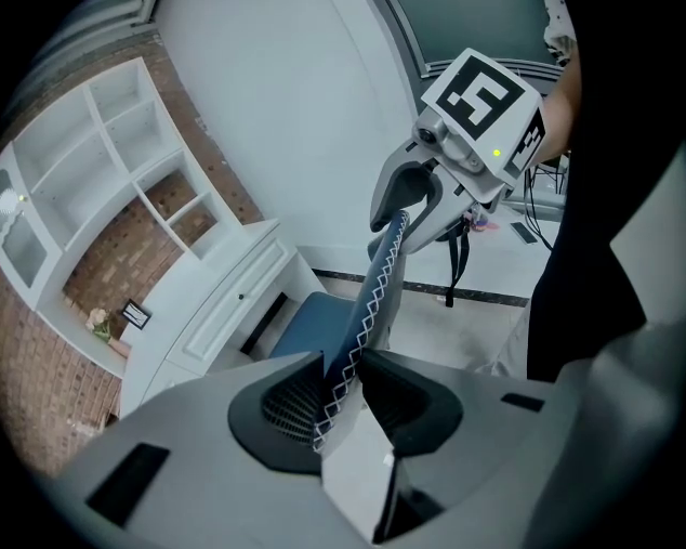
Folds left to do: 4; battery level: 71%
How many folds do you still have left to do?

4 folds

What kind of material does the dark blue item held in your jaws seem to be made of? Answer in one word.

Fabric

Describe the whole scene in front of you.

A strip of dark blue material with pale zigzag stitching is stretched between the jaws at the bottom of the view and a second gripper that has a black-and-white square marker on it. A person in dark clothing stands at the right. Behind them are a white desk with shelves, a brick-patterned surface and a pale floor.

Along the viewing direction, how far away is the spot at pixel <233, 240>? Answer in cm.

Roughly 63.0 centimeters

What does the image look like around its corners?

Dark, with curved fisheye edges

